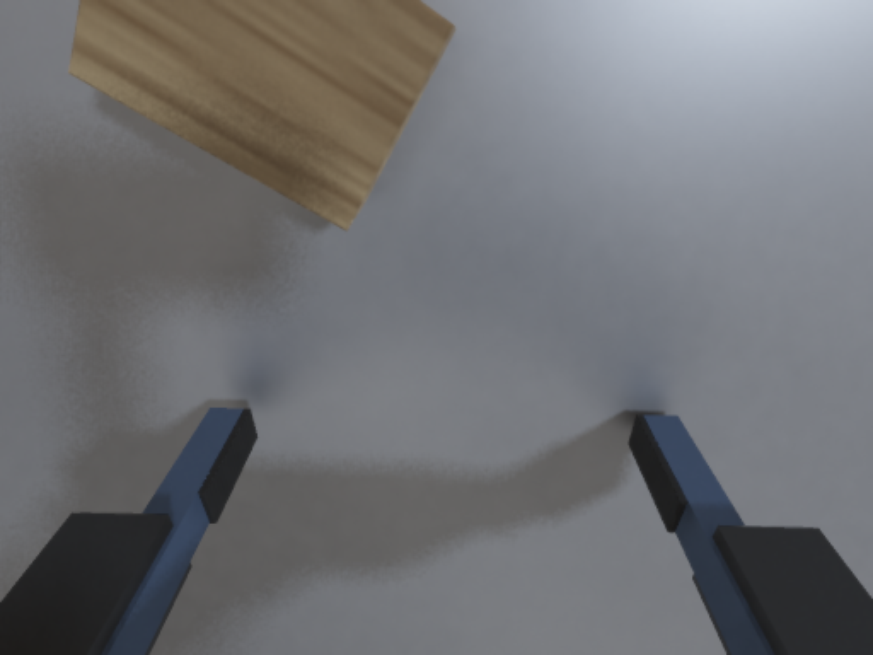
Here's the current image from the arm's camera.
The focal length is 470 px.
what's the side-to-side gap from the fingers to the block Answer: Left by 2.6 centimetres
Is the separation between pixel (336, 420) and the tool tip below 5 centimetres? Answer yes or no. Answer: Yes
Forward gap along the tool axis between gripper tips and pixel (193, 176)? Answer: 0.7 centimetres
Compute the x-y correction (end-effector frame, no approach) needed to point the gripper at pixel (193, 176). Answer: Left by 5.2 centimetres; up by 6.1 centimetres
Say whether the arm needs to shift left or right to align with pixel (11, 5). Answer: Left
